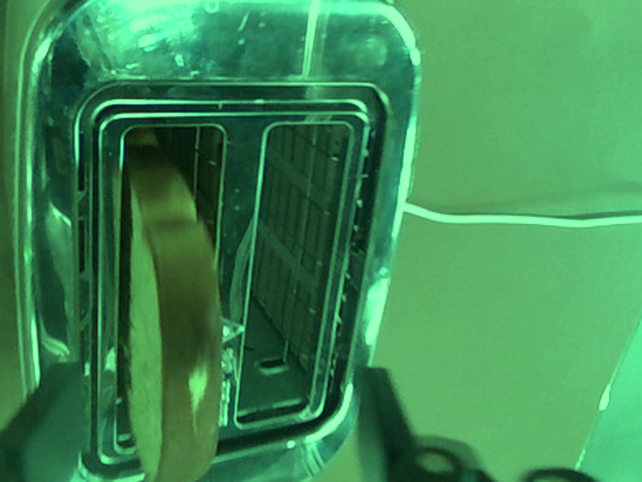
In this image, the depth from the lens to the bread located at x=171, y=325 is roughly 175 mm.
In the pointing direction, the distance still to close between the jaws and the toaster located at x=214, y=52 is 66 mm.
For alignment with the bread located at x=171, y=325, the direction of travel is left.
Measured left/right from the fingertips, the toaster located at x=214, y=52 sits 7 mm to the left.
